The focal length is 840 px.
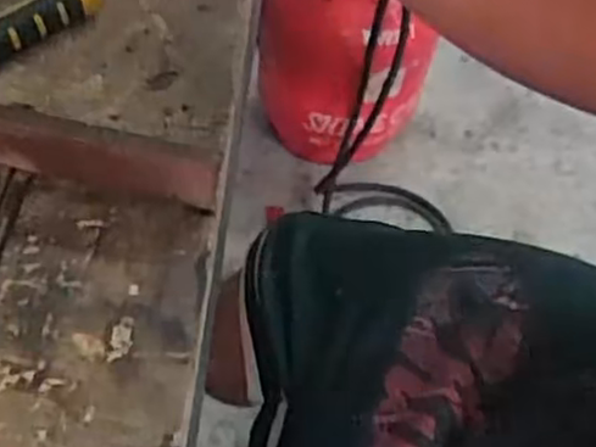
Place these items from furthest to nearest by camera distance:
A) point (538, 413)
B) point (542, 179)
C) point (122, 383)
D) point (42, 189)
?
point (542, 179) → point (538, 413) → point (42, 189) → point (122, 383)

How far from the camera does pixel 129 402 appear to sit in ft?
0.83

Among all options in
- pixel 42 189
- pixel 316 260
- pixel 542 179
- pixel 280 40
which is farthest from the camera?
pixel 542 179

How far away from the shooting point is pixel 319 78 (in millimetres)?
1084

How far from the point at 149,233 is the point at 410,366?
0.757ft

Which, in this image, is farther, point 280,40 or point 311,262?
point 280,40

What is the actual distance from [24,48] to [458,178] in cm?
103.4

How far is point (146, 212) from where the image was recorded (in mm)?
286

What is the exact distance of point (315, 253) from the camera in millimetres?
601

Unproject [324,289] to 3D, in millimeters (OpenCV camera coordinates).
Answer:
(18, 44, 567)

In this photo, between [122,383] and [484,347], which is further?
[484,347]

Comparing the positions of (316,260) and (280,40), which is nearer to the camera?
(316,260)

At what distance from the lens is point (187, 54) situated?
32.9cm

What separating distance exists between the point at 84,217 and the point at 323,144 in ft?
3.06

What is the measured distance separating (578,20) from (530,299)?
7.22 inches

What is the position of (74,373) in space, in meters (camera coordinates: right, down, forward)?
(-0.069, 0.046, 0.257)

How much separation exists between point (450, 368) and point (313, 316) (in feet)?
0.43

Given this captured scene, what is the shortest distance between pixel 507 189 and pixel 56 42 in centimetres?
103.7

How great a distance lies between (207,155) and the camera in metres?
0.30

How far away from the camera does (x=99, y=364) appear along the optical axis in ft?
0.85

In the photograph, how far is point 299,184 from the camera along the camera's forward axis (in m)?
1.24

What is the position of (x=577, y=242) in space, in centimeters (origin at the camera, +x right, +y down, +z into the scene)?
(41.2, 2.8, 127.5)

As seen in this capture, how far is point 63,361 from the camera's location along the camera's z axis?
25.9 cm
